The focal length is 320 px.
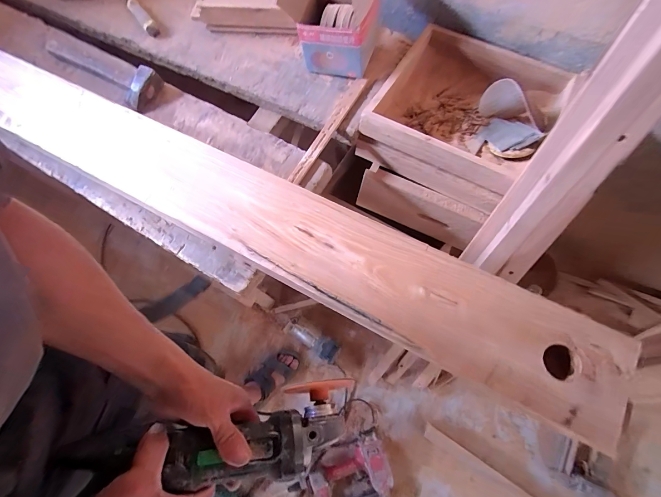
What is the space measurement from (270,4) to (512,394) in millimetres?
876

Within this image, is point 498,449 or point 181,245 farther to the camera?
point 498,449

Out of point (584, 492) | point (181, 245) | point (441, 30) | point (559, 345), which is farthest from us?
point (584, 492)

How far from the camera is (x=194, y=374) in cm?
35.5

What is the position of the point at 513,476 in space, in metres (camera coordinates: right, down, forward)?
(0.566, 0.706, 0.997)

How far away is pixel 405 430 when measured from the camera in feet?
3.45

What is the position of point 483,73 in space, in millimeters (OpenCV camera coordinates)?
(381, -435, 803)

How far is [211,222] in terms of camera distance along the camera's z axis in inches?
20.01

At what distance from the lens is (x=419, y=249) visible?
46.6 centimetres

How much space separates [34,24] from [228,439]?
1183 mm

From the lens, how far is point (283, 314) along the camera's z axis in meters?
1.22

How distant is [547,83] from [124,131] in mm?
905

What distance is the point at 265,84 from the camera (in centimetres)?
73.6

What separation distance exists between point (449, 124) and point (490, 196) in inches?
8.69

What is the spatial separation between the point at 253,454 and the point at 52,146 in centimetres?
64.2

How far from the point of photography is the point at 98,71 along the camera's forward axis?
749mm

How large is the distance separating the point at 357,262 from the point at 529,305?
23.5 centimetres

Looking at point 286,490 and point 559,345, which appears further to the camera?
point 286,490

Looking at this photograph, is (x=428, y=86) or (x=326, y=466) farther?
(x=326, y=466)

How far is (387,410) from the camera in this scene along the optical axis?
107.7cm

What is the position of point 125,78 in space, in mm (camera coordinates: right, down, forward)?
(-461, -381, 724)

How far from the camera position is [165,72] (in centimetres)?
82.6

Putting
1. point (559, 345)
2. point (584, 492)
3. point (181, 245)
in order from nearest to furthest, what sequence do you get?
point (559, 345) < point (181, 245) < point (584, 492)
